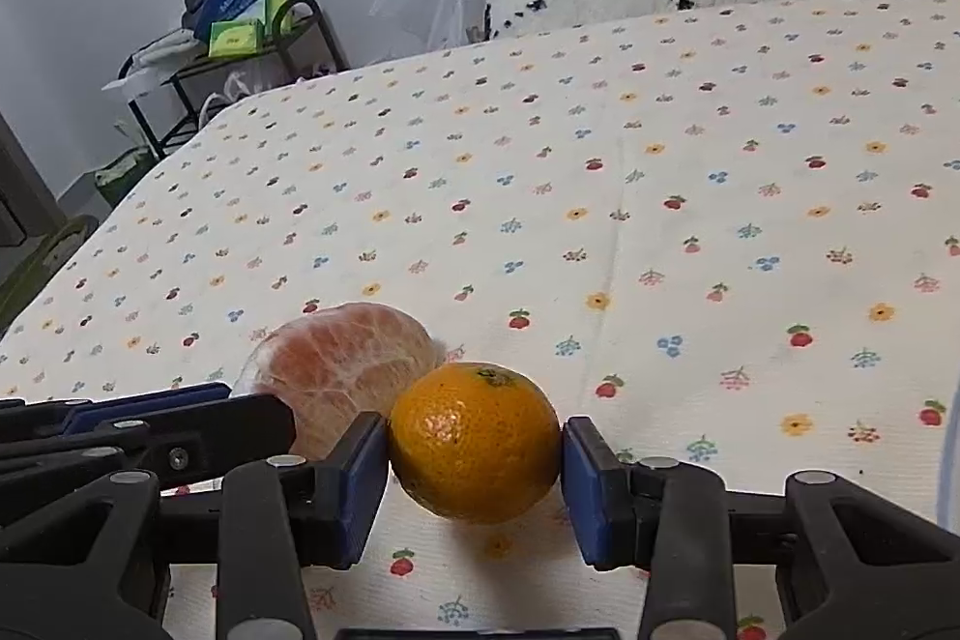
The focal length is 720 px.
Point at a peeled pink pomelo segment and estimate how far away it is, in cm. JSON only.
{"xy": [336, 363], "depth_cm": 19.0}
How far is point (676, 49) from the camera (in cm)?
34.7
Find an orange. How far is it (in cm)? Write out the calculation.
Location: (476, 432)
Endpoints: (474, 363), (474, 522)
Apparent span = 522 − 363 = 159 px
Physical span ≈ 3.1 cm
Depth = focal length × physical span / apparent span = 720 × 3.1 / 159 = 14.0 cm
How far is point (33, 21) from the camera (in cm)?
208.3
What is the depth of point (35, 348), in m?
0.321
